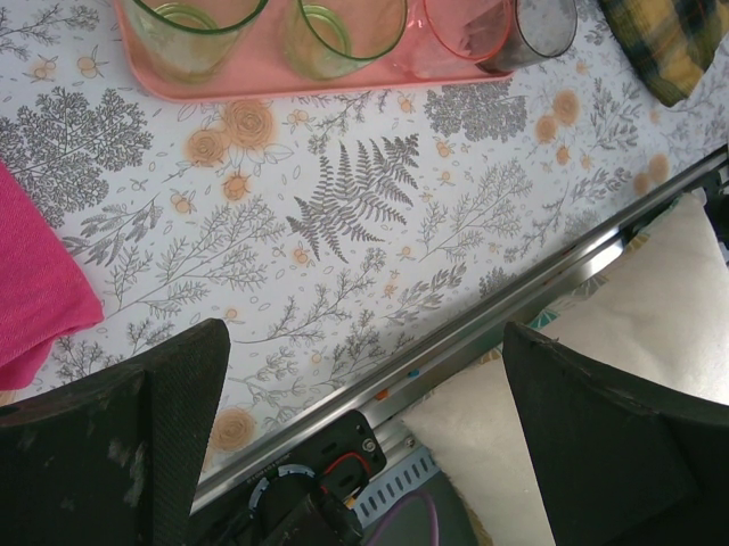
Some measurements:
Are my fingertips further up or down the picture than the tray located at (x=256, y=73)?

down

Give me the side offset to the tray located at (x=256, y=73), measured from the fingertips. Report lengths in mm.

left: 91 millimetres

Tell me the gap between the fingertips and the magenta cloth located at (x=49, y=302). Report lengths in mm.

268 millimetres

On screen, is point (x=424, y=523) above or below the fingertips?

below

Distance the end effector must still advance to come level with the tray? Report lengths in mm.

285 millimetres

